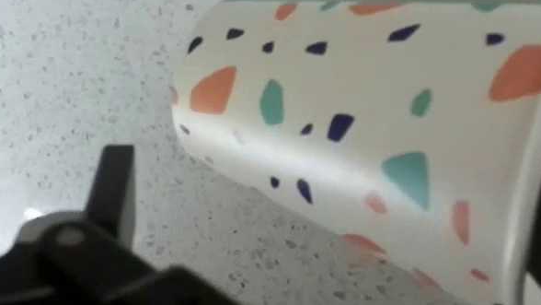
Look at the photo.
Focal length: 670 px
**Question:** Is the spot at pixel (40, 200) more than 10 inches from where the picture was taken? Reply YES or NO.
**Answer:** YES

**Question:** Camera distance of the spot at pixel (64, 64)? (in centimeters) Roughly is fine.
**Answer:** Depth: 31 centimeters.

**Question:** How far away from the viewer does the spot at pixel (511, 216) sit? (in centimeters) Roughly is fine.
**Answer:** 13 centimeters, roughly.

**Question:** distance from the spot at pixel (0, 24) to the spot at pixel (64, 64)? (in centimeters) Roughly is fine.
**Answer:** Roughly 5 centimeters.

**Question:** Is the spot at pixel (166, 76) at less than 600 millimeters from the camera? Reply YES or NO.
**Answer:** YES

